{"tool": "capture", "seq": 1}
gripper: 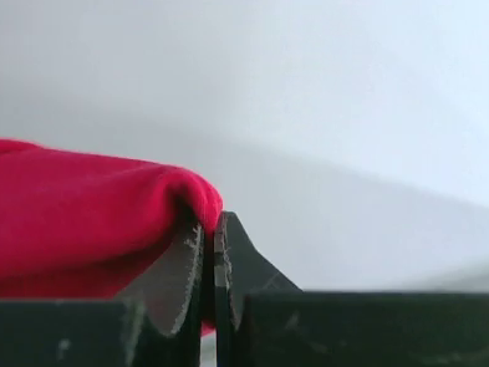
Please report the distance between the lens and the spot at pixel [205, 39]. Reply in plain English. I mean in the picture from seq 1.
The range from the camera to the spot at pixel [205, 39] is 588 mm.
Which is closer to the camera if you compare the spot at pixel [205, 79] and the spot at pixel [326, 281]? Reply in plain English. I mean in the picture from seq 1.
Looking at the spot at pixel [205, 79] and the spot at pixel [326, 281], the camera sits closer to the spot at pixel [205, 79].
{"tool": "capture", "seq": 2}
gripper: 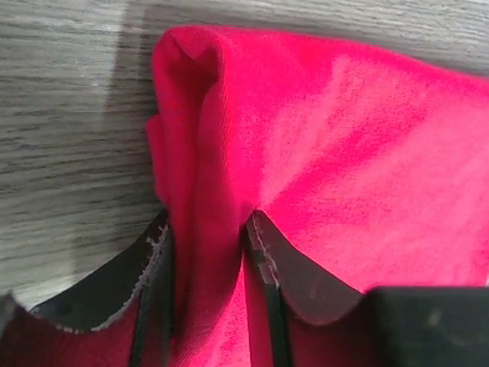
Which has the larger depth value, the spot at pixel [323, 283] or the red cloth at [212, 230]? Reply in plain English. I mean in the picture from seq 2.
Of the pair the spot at pixel [323, 283] and the red cloth at [212, 230], the one farther out is the red cloth at [212, 230].
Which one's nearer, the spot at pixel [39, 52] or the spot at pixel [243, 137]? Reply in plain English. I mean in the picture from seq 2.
Between the spot at pixel [39, 52] and the spot at pixel [243, 137], the lens is nearest to the spot at pixel [39, 52].
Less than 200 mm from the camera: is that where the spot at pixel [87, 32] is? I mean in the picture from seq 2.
Yes.
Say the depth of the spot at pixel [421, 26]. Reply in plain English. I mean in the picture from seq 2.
The depth of the spot at pixel [421, 26] is 187 mm.
